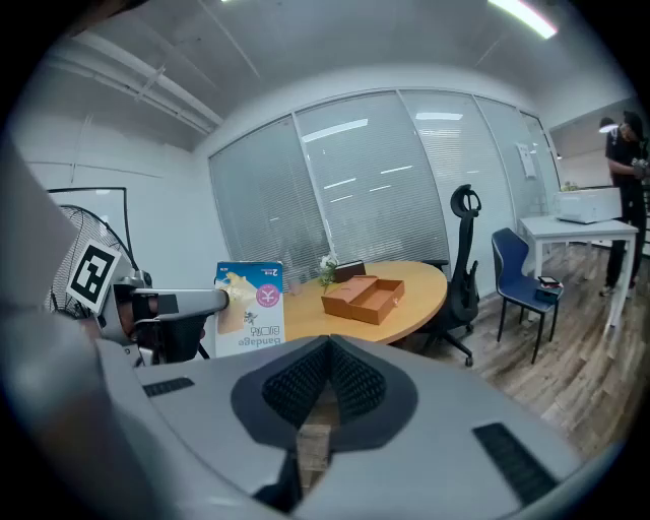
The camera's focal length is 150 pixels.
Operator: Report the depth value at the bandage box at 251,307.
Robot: 18 cm
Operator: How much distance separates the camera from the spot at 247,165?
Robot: 134 cm
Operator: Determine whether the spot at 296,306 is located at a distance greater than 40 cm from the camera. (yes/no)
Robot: yes
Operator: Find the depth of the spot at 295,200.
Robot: 135 cm
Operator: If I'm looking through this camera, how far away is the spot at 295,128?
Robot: 122 cm
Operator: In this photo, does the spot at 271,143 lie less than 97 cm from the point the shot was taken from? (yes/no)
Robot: no
